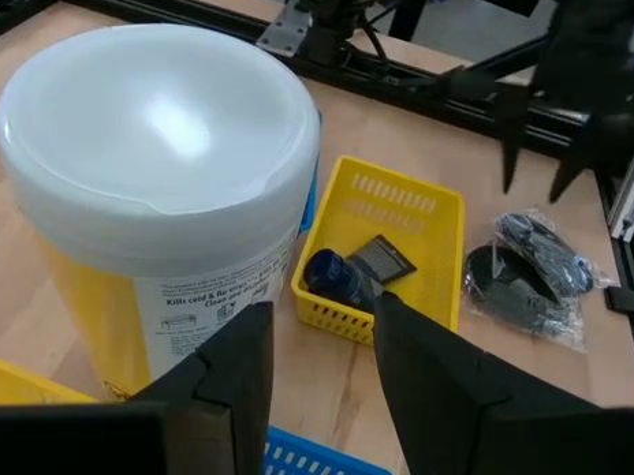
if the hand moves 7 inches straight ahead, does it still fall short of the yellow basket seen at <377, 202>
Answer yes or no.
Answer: yes
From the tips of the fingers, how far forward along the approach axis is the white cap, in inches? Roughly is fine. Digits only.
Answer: 2
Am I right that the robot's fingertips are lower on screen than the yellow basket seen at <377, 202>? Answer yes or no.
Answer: yes
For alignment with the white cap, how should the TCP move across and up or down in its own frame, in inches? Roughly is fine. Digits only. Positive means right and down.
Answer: (-2, -2)
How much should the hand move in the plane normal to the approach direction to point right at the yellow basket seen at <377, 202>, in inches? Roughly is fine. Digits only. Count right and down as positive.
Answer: (+3, +2)
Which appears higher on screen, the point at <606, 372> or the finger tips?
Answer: the finger tips
